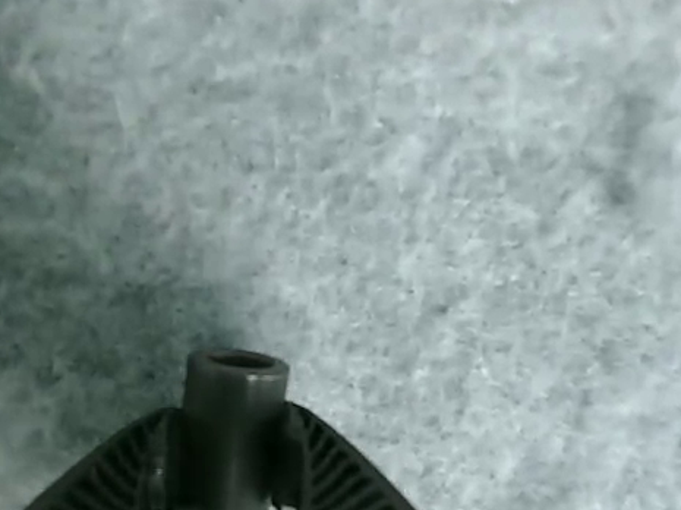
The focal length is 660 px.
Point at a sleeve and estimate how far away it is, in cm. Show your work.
Pixel: (224, 463)
Edge pixels: (166, 449), (281, 461)
Apparent size = √((281 - 166)² + (461 - 449)²) = 116 px
Actual size ≈ 2.1 cm
Distance = focal length · actual size / apparent size = 660 · 2.1 / 116 = 11.9 cm
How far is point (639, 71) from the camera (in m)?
0.147
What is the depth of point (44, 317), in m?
0.144
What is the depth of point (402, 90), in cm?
14.7
